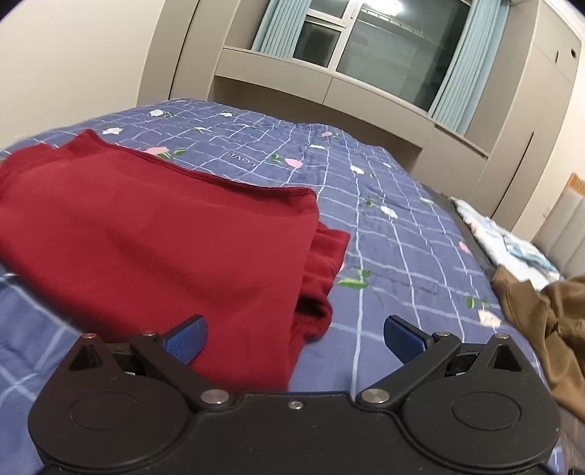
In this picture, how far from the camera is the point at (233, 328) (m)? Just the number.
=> 0.168
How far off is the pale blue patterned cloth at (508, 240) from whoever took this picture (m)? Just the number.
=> 0.823
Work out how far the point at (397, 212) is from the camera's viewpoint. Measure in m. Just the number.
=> 0.527
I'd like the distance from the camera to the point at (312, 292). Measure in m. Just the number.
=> 0.199
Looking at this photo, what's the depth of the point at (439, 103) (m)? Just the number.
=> 1.693
